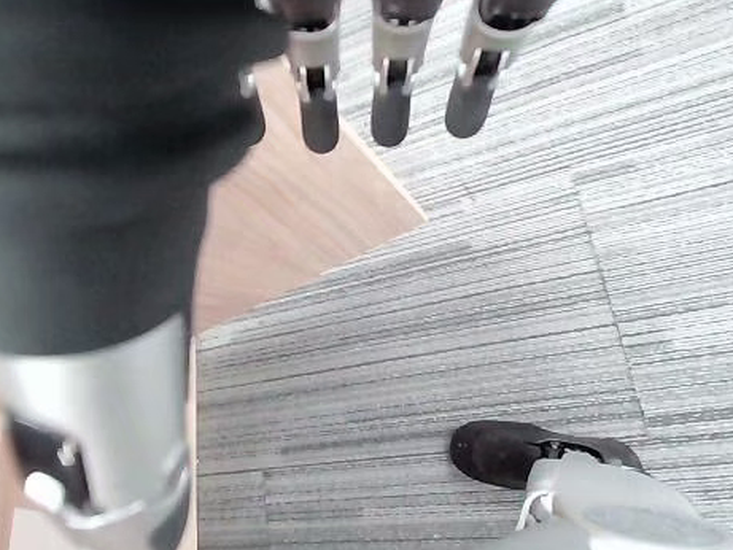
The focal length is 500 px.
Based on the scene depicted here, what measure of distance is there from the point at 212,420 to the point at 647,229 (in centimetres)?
61.6

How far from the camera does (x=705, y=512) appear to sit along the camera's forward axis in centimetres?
55.4

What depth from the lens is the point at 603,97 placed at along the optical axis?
2.166 feet

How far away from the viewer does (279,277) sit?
618 millimetres

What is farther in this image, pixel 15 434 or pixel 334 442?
pixel 334 442

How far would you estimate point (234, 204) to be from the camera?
1.395 feet

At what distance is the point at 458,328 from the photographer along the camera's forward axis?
65.8 centimetres

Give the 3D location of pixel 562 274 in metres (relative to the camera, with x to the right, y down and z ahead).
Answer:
(0.224, 0.000, 0.635)

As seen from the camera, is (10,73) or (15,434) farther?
(15,434)

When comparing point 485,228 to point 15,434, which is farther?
point 485,228

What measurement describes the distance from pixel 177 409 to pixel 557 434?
538mm

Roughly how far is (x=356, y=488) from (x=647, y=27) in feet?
2.178

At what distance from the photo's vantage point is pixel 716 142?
61.5 centimetres

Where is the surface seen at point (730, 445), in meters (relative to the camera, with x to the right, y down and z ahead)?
(0.356, 0.170, 0.559)

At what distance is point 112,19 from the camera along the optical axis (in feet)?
0.137

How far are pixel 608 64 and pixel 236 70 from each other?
2.358 ft

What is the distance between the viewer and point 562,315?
2.054 ft
